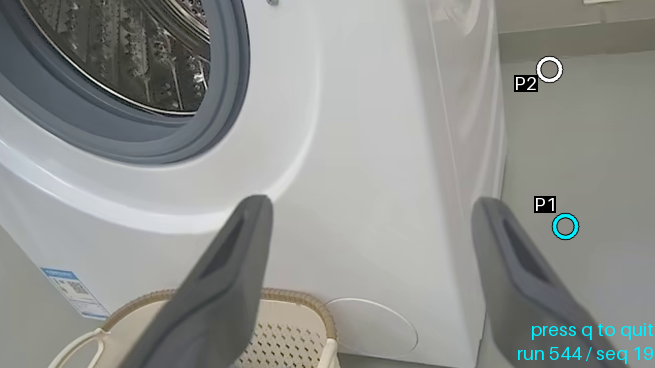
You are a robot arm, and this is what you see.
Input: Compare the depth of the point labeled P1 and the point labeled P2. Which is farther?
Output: point labeled P2
